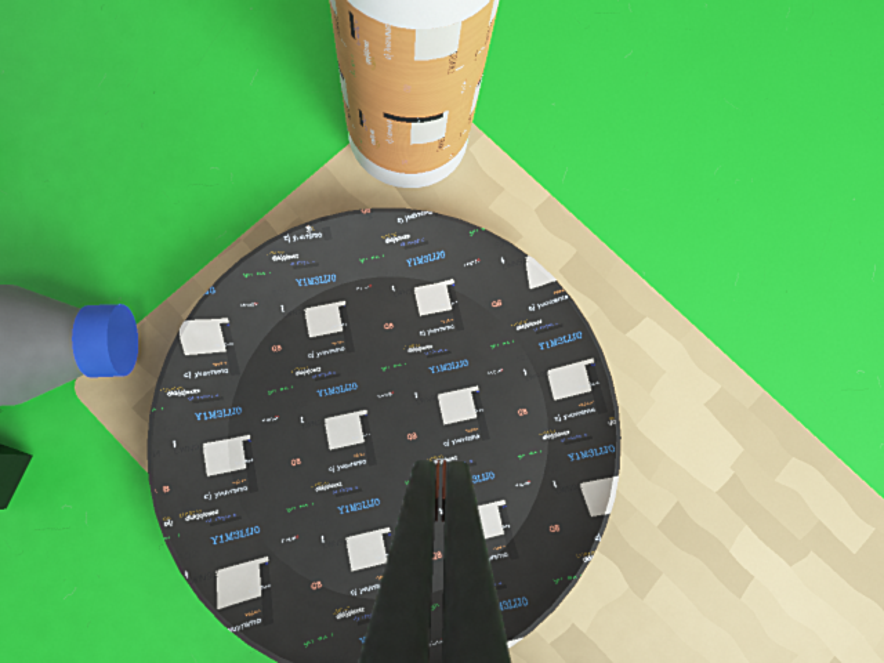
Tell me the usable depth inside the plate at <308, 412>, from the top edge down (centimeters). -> 1.6
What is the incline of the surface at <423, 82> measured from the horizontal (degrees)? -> 90
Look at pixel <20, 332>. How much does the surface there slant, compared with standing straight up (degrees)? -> 67
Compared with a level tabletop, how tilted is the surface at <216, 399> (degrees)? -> 26
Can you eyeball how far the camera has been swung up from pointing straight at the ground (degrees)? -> 14
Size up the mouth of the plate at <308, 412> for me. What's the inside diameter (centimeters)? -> 19.6
